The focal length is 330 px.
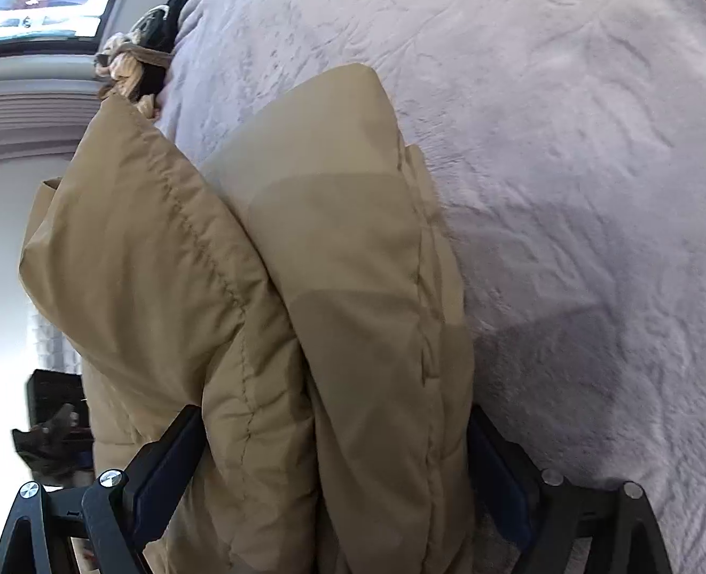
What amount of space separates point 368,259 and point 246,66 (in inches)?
9.29

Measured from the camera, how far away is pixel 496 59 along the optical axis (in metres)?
0.071

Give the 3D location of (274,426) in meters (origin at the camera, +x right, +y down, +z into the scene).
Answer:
(-0.021, 0.038, 0.082)

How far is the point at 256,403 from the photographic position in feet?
0.272

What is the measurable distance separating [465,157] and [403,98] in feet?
0.116

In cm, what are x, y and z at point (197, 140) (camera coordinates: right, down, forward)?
(-16.0, -15.9, 29.6)

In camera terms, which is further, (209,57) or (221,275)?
(209,57)

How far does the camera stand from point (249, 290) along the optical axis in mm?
92

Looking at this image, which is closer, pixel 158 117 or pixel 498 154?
pixel 498 154

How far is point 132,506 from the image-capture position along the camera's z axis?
0.054m

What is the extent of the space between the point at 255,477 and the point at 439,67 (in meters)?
0.135

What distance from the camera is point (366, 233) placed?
82mm

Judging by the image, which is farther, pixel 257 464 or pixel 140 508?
pixel 257 464

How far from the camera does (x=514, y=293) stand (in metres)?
0.077

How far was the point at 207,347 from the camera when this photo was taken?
0.094 meters

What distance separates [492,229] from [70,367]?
1.651m

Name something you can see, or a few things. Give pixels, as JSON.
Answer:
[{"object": "folded jacket", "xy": [339, 276]}, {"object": "bedspread", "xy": [606, 169]}]

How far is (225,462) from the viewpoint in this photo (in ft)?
0.259
